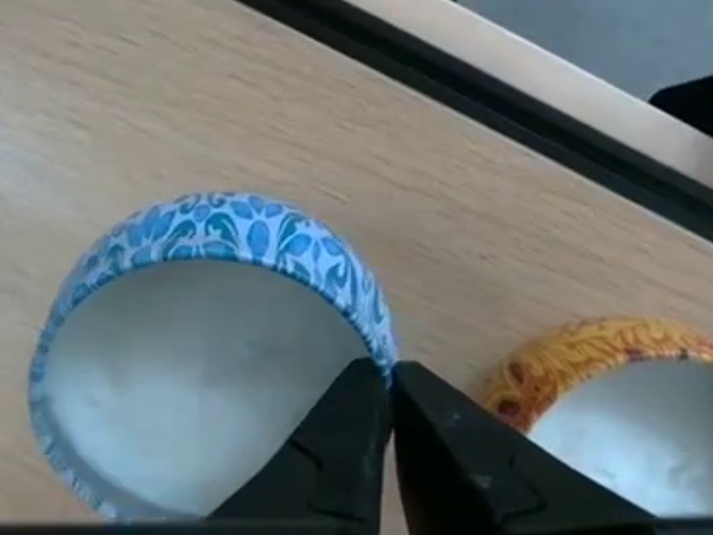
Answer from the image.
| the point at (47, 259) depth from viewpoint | 138 millimetres |
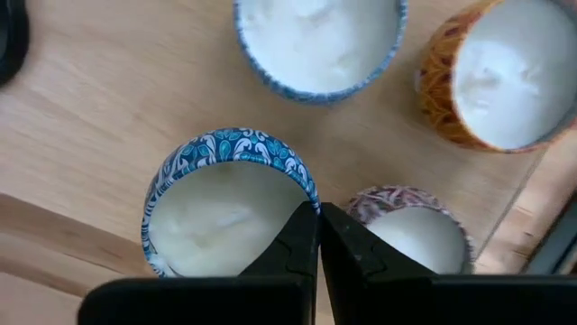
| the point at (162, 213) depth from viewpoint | 96 millimetres |
